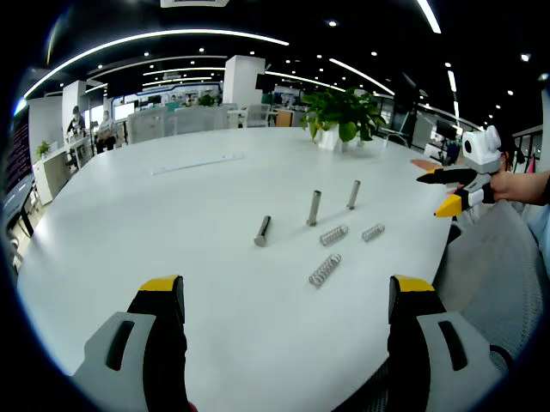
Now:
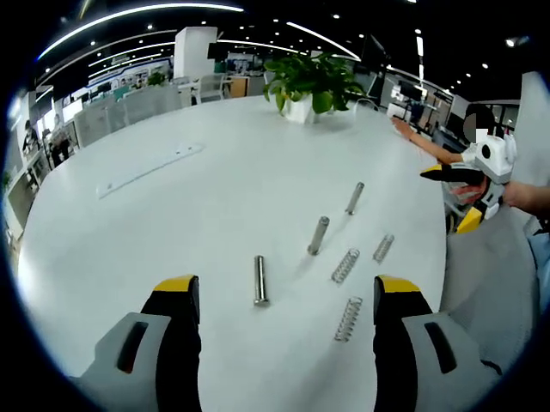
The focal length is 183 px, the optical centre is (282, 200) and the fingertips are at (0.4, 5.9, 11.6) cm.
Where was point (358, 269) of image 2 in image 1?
[345, 240]
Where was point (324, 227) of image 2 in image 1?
[317, 199]
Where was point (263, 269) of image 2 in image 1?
[268, 224]
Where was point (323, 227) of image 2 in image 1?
[317, 199]
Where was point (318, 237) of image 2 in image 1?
[314, 210]
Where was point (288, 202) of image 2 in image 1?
[301, 195]
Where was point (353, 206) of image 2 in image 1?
[353, 202]
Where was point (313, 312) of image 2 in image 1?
[297, 258]
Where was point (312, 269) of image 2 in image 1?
[306, 233]
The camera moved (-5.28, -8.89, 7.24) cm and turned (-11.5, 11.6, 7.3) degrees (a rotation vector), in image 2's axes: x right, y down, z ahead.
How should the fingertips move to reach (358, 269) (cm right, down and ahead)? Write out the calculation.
In image 1: (345, 240)
Lens distortion: too large to triangulate
Depth ≈ 20.6 cm
Right of the camera ≈ 9.7 cm
Down from the camera ≈ 8.8 cm
Offset = (right, down, depth) - fingertips = (9.7, 8.8, 20.6) - (0.4, 5.9, 11.6) = (9.3, 2.9, 9.0) cm
If I closed now, would that point be between the fingertips? no
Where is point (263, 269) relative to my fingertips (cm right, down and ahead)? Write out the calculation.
In image 1: (268, 224)
Lens distortion: small
Corrected for the turn = (268, 224) rotated by (11.5, -11.6, -7.3) degrees = (231, 191)
Shift in y = 191 - 269 = -78 px
Pixels from centre = 191 - 200 = -9 px
Depth = (focal length × move down - pixels from centre × move ahead) / shift = (183 × (-8.89) - (-9) × 7.24) / (-78) = (-1626.87 - (-65.16)) / (-78) = -1561.71 / (-78) = 20.0 cm
Right of the camera ≈ -2.2 cm
Down from the camera ≈ 8.0 cm
Offset = (right, down, depth) - fingertips = (-2.2, 8.0, 20.0) - (0.4, 5.9, 11.6) = (-2.6, 2.1, 8.4) cm
If I closed now, would that point be between the fingertips? no
